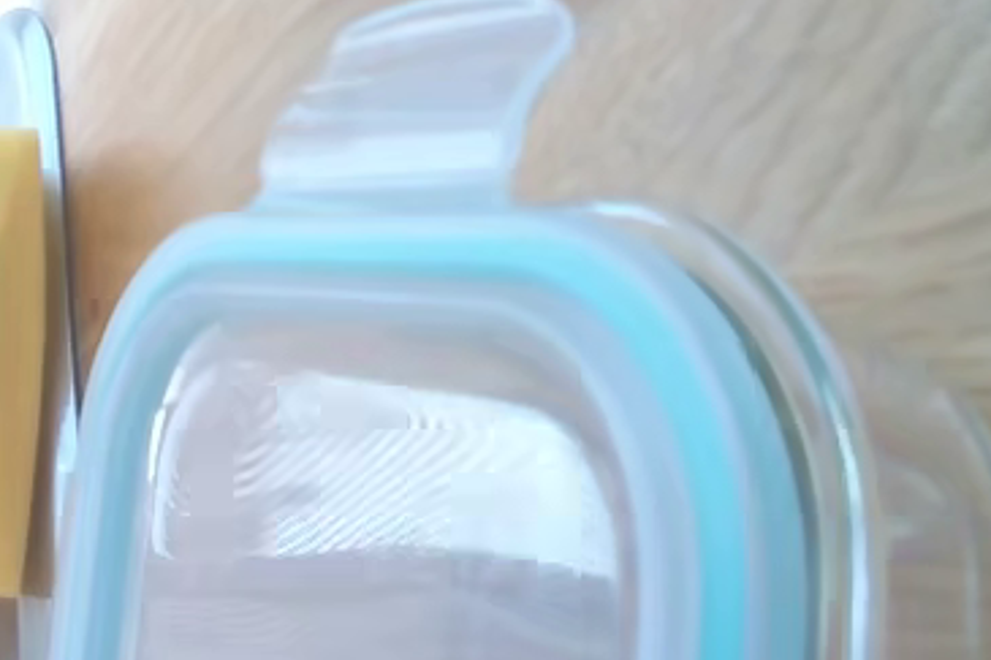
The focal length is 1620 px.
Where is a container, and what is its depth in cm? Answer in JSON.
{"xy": [761, 560], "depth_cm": 14.3}
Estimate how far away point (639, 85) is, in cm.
24.1
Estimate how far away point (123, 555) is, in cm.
25.3
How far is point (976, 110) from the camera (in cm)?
19.5
